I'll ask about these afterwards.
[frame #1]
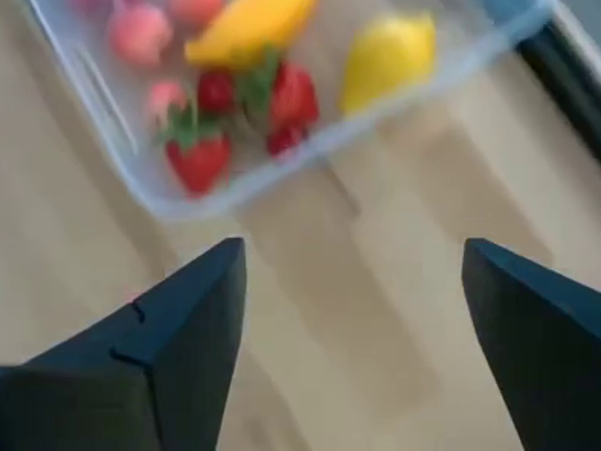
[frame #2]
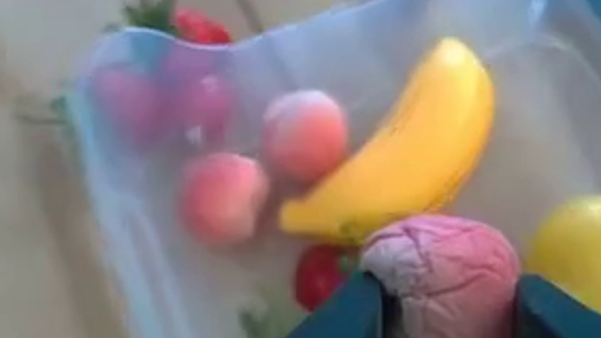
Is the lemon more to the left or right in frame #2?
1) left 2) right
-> 2) right
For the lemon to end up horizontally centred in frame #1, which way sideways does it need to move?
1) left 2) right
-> 1) left
